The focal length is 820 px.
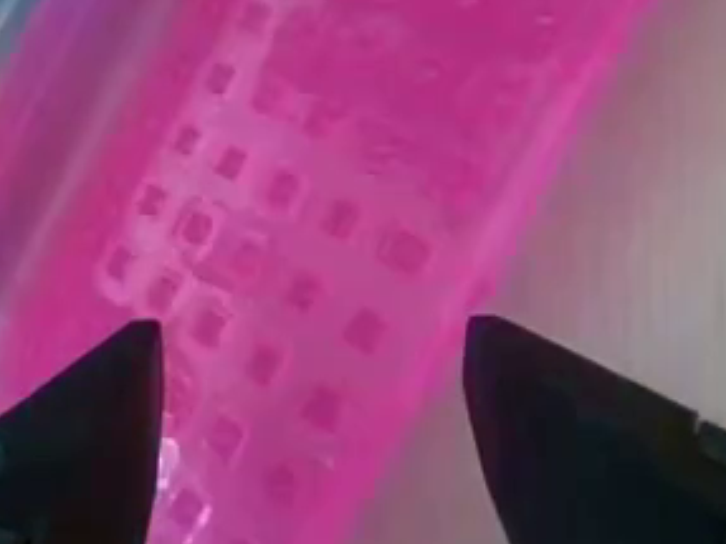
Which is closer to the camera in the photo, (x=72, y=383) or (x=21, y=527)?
(x=21, y=527)

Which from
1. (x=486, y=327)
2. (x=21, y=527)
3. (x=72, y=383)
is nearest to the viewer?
(x=21, y=527)

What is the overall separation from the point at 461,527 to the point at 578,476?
6.7cm

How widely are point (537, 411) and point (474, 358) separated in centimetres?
2.1

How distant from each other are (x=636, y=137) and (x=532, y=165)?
18mm

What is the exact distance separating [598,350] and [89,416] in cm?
9.5

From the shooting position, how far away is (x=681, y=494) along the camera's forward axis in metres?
0.07

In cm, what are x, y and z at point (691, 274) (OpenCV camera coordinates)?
(5.2, 0.0, 14.0)

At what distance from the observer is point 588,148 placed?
0.15 metres

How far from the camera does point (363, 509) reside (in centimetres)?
15.4

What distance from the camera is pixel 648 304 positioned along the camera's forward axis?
0.14 m

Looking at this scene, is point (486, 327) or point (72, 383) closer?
point (72, 383)

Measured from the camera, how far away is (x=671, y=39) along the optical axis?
151 millimetres

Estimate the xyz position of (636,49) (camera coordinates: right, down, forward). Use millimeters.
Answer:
(49, -40, 153)

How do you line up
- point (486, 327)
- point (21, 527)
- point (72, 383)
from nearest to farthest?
1. point (21, 527)
2. point (72, 383)
3. point (486, 327)

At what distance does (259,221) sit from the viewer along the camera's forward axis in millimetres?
171

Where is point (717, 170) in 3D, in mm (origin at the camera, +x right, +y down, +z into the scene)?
(57, -17, 142)

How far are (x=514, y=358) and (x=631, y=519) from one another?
0.03 metres

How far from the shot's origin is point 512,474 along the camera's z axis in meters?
0.10

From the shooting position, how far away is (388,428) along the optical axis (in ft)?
0.49

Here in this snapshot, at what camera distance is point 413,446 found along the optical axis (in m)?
0.15
